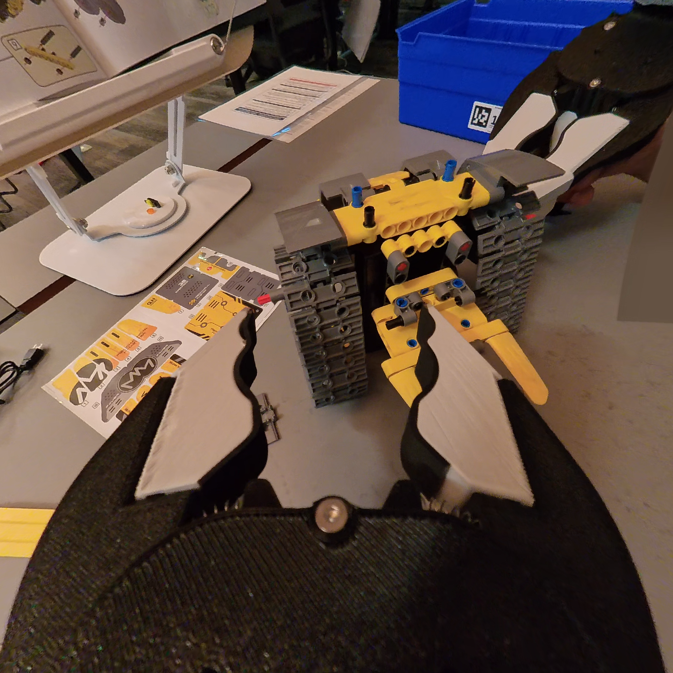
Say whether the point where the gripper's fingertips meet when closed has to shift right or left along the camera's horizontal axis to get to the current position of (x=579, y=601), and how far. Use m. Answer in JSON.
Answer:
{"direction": "right", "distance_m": 0.039}

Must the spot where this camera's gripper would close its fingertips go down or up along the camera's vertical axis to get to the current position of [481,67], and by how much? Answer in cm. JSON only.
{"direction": "up", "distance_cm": 30.3}

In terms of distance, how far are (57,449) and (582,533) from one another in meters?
0.296

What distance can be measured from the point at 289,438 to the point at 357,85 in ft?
2.149

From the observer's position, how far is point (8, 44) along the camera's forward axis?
0.548 ft

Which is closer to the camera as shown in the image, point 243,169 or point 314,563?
point 314,563

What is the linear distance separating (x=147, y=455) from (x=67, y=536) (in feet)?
0.057

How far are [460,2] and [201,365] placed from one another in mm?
643

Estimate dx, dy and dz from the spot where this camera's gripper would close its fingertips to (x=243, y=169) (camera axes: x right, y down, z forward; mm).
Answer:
(-133, -224, 251)

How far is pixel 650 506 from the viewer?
0.163m

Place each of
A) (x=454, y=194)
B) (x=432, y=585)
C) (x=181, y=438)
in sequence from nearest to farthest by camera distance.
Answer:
(x=432, y=585) < (x=181, y=438) < (x=454, y=194)

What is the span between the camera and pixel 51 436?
21.1 centimetres

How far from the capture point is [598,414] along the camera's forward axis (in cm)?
19.2

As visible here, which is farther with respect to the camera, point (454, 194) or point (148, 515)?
point (454, 194)

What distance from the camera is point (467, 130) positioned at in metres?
0.393

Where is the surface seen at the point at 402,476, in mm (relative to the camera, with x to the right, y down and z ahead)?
(42, 90, 181)

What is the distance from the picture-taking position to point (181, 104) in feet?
0.930

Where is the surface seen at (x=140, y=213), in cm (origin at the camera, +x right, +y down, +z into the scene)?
(-23.7, -14.8, 34.0)

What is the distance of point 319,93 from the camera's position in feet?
1.746

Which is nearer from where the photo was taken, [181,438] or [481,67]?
[181,438]

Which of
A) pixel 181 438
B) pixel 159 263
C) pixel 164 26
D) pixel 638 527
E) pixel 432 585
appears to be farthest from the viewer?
pixel 159 263

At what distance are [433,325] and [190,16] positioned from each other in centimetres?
31.6

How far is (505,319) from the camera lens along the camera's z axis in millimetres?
191

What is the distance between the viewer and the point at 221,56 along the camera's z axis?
24.8 centimetres

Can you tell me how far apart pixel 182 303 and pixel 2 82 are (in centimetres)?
16.7

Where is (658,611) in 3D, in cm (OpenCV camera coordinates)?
(16.0, 13.7, 14.1)

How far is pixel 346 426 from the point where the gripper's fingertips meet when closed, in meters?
0.092
